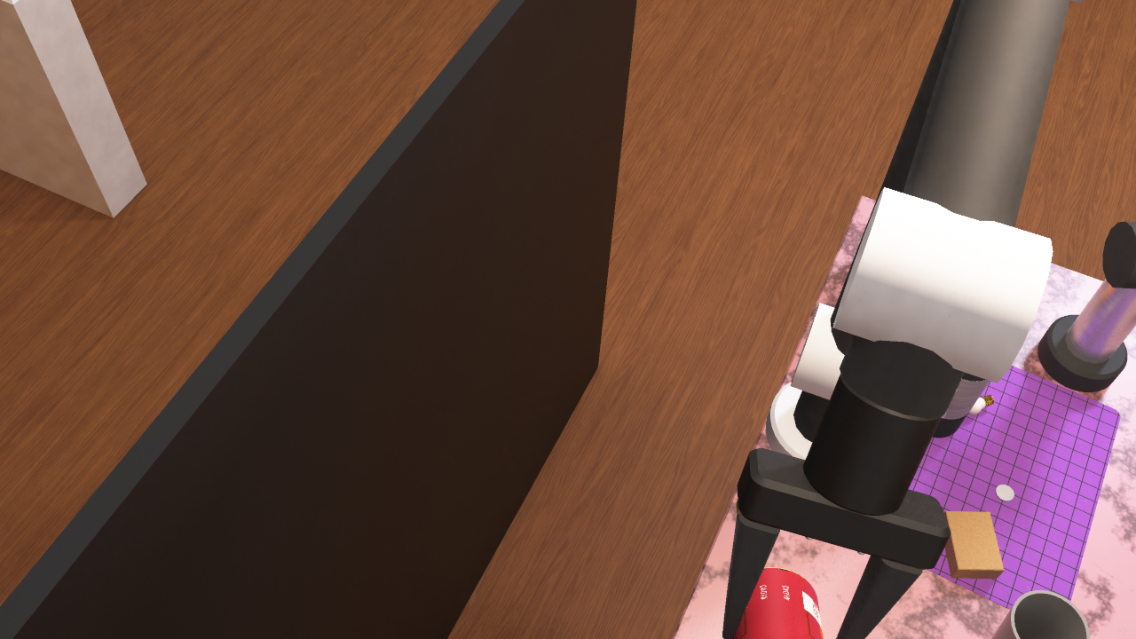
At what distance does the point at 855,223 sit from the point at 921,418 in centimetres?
75.6

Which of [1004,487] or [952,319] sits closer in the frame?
[952,319]

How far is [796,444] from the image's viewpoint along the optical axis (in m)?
1.113

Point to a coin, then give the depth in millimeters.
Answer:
[1005, 493], 1126 millimeters

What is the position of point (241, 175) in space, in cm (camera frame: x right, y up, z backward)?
(-68.0, 30.1, -222.9)

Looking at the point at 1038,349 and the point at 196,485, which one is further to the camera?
the point at 1038,349

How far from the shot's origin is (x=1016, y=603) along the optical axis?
95.2cm

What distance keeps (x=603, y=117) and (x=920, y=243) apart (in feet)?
2.723

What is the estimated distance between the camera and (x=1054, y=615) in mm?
973

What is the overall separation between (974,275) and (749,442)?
135.1 cm

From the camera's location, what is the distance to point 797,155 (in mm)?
2319

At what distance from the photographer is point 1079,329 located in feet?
3.844

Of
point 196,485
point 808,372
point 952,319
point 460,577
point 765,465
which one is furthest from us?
point 460,577

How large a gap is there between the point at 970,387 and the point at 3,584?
148.8 centimetres

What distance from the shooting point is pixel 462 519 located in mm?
1485

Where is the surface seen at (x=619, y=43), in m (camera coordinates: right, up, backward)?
(0.064, 0.339, -1.315)

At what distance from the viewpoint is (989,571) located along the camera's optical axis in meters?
1.055

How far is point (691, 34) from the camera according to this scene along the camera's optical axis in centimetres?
254.1
